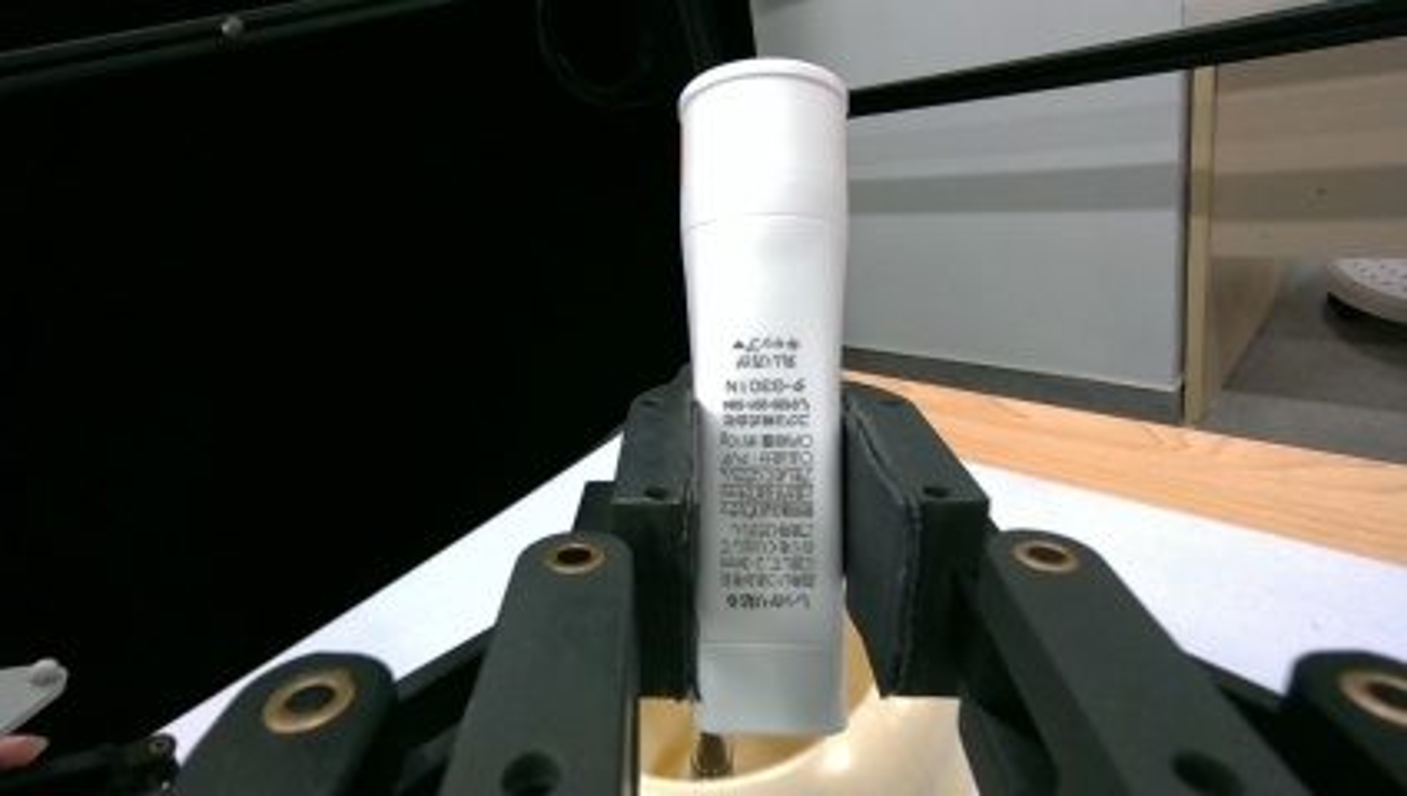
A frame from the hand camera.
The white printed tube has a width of 18 mm.
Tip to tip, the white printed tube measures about 83 mm.
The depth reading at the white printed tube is 89 mm.
